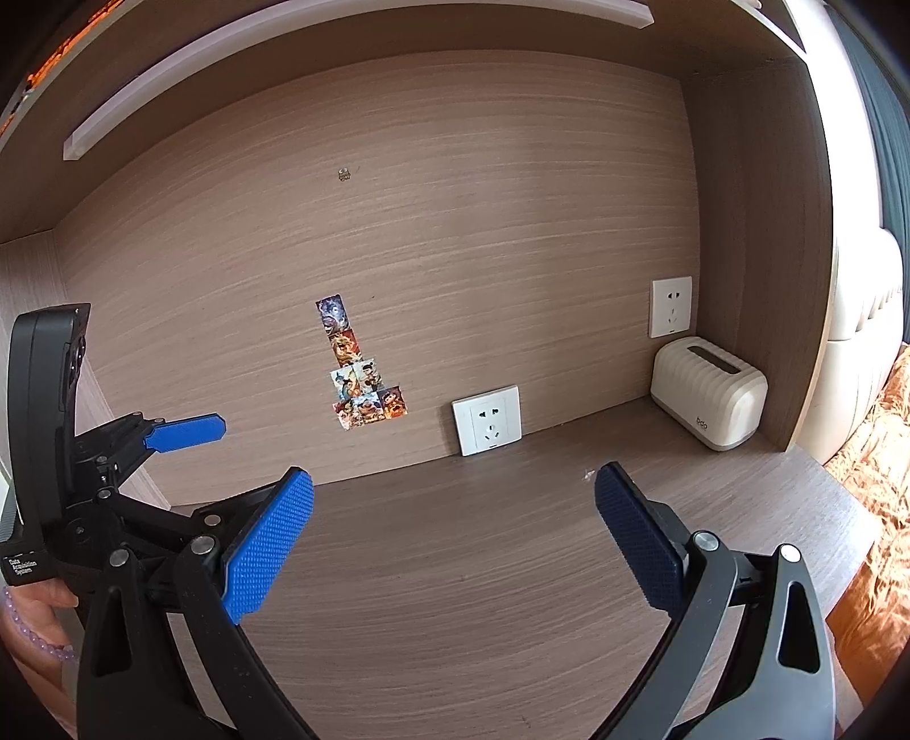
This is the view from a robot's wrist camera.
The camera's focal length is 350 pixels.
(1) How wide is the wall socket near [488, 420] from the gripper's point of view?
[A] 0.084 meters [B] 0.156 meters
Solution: A
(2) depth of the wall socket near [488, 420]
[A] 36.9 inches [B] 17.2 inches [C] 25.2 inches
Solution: B
